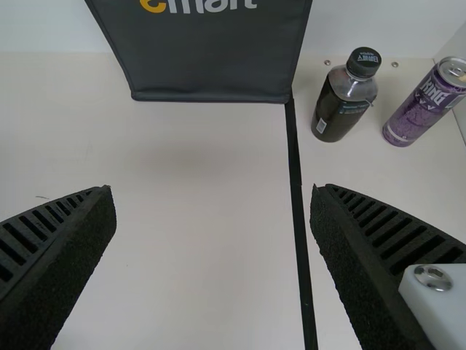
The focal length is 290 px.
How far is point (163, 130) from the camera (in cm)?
51.8
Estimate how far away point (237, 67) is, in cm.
47.5
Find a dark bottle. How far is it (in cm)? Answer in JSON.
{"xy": [346, 95], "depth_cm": 39.6}
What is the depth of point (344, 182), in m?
0.48
